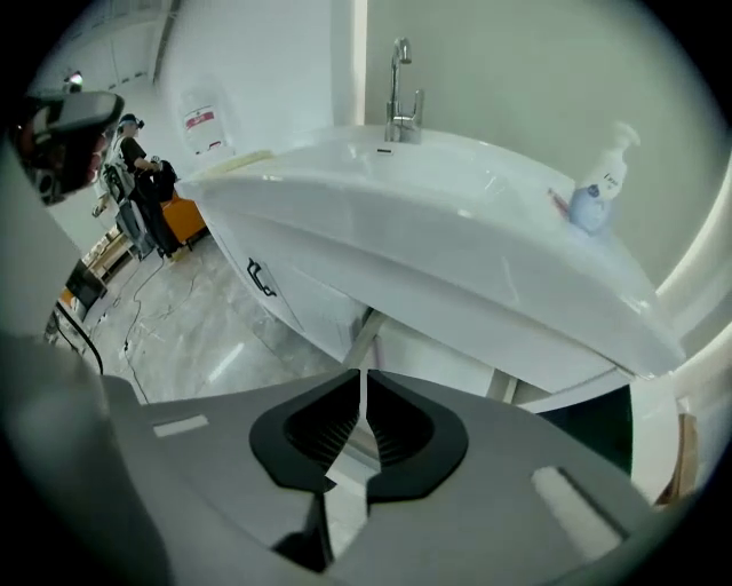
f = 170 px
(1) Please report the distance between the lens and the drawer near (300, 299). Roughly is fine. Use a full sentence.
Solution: The drawer near (300, 299) lies at roughly 14 inches from the camera.
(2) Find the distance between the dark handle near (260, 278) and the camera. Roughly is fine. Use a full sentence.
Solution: From the viewpoint of this photo, the dark handle near (260, 278) is 17 inches away.
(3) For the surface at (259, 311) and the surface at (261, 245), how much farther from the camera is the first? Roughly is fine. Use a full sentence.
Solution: Taking the surface at (261, 245) as the reference, the surface at (259, 311) is farther away by 25 inches.
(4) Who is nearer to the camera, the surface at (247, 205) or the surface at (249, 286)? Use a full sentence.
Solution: Of the surface at (247, 205) and the surface at (249, 286), nearest the camera position is the surface at (247, 205).
